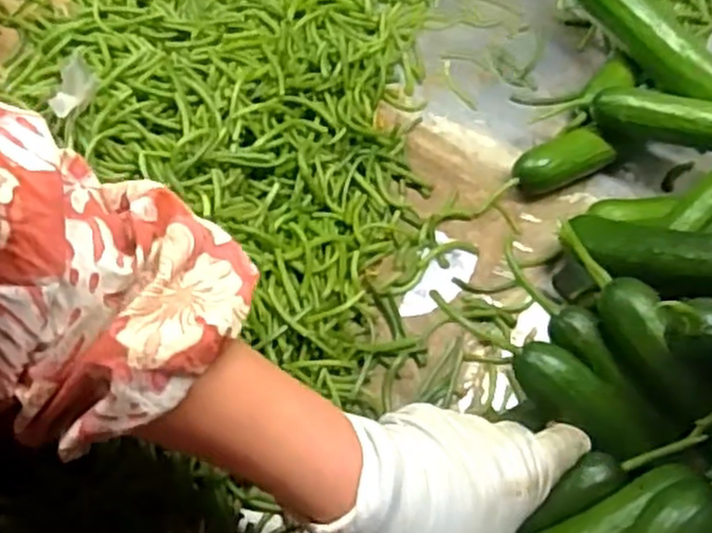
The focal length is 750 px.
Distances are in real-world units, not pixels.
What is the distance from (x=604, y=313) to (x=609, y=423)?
0.193ft

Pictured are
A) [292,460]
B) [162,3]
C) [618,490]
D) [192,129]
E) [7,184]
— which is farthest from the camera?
[162,3]

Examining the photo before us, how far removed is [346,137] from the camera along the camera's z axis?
0.501 meters

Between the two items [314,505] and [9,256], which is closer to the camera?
[9,256]

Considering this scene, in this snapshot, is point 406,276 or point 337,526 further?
point 406,276

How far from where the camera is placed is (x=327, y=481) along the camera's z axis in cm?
29.0

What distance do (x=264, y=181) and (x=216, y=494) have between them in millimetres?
192

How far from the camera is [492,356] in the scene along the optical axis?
1.558 feet

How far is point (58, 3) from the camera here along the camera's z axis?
0.529 meters

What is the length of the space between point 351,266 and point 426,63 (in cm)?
17.4

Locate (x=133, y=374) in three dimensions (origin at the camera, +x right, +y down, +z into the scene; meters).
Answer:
(-0.077, 0.037, 0.252)

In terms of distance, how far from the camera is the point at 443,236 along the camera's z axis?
0.499 meters

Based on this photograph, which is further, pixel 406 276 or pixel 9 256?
pixel 406 276

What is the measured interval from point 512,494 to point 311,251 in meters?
0.195

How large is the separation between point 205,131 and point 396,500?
0.874 feet

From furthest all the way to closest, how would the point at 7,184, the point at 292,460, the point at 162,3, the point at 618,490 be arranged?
the point at 162,3 → the point at 618,490 → the point at 292,460 → the point at 7,184

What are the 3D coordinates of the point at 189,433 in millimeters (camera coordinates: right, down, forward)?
(-64, 64, 283)

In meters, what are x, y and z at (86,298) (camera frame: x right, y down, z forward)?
(-0.094, 0.011, 0.255)

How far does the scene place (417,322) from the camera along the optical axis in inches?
18.75

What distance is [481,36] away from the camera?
572 millimetres

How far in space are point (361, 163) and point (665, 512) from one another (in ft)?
0.896

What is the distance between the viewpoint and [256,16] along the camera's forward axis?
526 mm

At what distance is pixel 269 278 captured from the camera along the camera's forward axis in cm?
44.6
